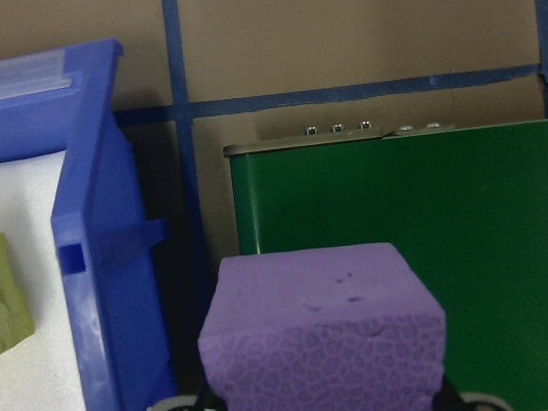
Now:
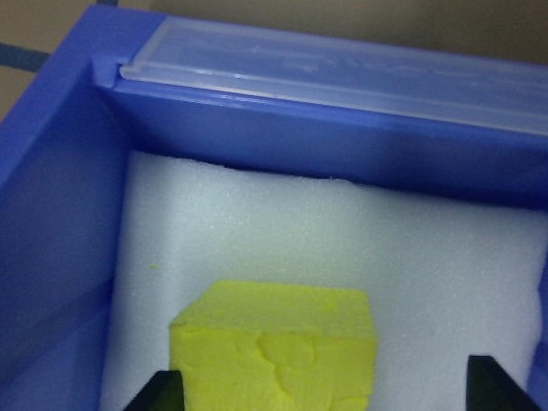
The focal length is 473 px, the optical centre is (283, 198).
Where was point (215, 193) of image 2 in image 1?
out of view
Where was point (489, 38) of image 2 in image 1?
[73, 38]
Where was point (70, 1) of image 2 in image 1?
out of view
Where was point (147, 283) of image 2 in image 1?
out of view
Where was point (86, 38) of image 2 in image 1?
out of view
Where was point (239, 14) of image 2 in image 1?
out of view
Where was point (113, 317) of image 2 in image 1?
out of view
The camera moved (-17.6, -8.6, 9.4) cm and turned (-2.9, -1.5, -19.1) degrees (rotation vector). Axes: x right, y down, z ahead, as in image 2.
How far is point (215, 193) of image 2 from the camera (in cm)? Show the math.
Same point in image 1: out of view, so can't triangulate
Depth ≈ 18.8 cm
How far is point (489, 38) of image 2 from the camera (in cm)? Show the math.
Same point in image 1: (73, 38)
Lens distortion: small
Corrected for the turn = (73, 38) rotated by (2.9, 1.5, 19.1) degrees = (151, -46)
Shift in x = 151 - 489 = -338 px
Pixels from centre = 151 - 283 = -132 px
Depth = (focal length × move right - pixels from centre × move ahead) / shift = (473 × (-17.6) - (-132) × 9.4) / (-338) = (-8324.8 - (-1240.8)) / (-338) = -7084 / (-338) = 21.0 cm
